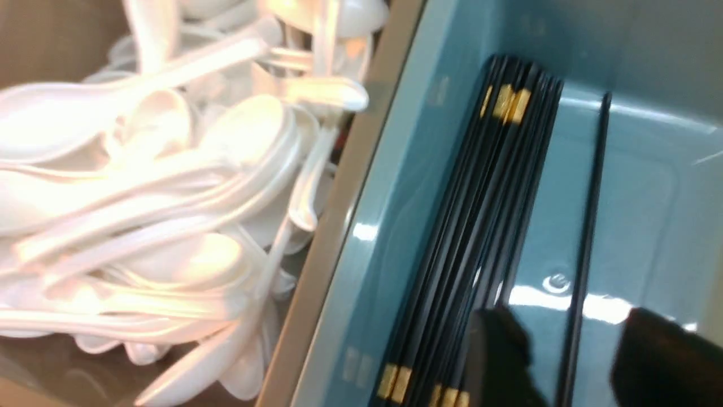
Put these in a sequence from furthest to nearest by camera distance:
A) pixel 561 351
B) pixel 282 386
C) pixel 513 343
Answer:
pixel 561 351, pixel 282 386, pixel 513 343

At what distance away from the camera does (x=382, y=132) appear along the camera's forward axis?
0.759 ft

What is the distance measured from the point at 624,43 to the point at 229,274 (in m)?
0.23

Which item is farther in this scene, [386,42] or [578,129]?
[578,129]

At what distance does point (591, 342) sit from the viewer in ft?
0.97

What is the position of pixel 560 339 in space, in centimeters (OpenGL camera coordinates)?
(10.9, -7.3, -29.7)

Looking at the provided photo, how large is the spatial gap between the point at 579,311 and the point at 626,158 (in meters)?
0.09

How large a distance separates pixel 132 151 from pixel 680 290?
1.001ft

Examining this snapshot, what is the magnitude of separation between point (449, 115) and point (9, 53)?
0.834 feet

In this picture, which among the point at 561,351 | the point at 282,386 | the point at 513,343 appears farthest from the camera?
the point at 561,351

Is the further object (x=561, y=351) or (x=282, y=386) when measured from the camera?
(x=561, y=351)

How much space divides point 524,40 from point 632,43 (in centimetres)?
5.6

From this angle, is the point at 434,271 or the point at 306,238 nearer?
the point at 306,238

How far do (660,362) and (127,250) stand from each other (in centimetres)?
24.1

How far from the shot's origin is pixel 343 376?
245 mm

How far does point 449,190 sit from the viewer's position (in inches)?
12.20

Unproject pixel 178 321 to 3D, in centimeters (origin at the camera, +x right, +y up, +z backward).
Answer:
(-9.4, -5.3, -24.9)

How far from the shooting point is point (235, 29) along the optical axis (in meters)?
0.27

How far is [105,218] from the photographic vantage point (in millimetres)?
257

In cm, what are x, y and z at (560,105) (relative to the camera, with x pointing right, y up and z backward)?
(11.5, 6.5, -31.3)

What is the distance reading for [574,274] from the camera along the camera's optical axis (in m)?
0.30

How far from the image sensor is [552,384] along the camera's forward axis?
11.52 inches

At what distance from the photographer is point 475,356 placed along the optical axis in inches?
3.67
